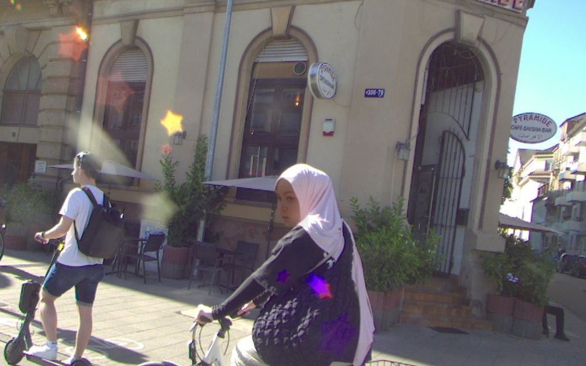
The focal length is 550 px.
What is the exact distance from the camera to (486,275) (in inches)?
424

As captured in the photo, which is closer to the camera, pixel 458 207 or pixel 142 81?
pixel 458 207

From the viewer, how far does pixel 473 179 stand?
11047 mm

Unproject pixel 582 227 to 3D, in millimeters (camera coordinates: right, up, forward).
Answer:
(25997, -4075, 54071)

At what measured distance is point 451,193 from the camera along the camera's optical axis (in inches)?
452

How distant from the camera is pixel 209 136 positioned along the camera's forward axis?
11802 mm

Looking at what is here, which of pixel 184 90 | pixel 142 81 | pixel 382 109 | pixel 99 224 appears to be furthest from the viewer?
pixel 142 81

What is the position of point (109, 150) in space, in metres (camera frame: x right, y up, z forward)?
(-4.83, 0.82, 14.22)

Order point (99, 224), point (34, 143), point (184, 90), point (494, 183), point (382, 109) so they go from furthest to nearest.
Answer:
point (34, 143), point (184, 90), point (494, 183), point (382, 109), point (99, 224)

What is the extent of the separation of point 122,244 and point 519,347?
23.5ft

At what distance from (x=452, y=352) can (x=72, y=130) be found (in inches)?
405

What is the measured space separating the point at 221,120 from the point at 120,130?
13.6 feet

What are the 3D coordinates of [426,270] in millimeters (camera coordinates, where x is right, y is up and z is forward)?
(2235, -1444, 9728)

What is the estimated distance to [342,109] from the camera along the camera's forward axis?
1059cm

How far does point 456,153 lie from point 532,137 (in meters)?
1.91

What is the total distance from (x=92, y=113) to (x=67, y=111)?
2.42 ft

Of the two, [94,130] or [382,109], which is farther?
[94,130]

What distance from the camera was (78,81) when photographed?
13.6 meters

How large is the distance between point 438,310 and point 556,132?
4.61m

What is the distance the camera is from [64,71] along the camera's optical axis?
1361cm

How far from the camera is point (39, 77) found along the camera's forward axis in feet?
48.2

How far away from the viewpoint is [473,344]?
8785 millimetres

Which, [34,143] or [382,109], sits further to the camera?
[34,143]
